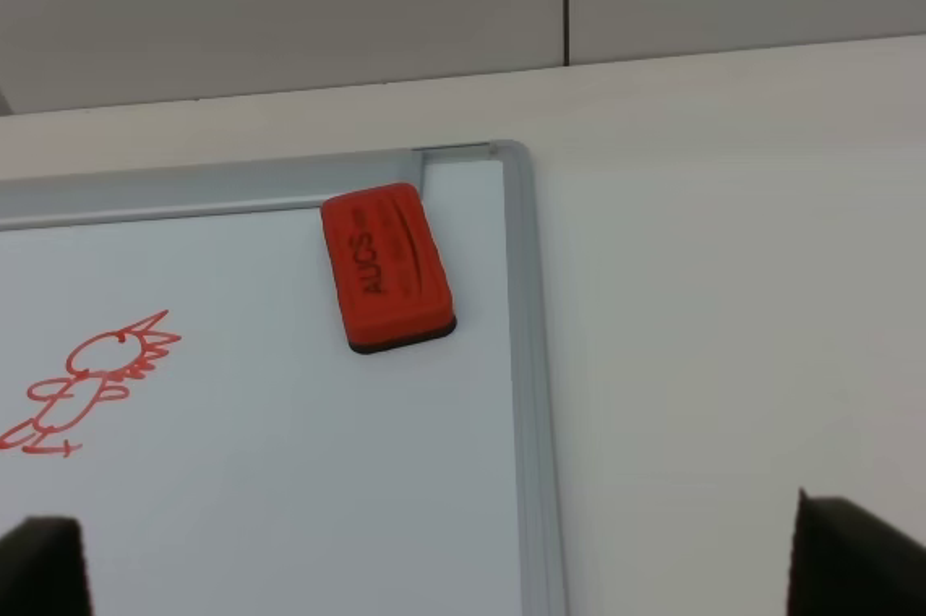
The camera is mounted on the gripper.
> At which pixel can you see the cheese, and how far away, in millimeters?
not in view
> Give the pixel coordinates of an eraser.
column 388, row 266
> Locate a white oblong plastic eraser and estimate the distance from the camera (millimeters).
not in the image
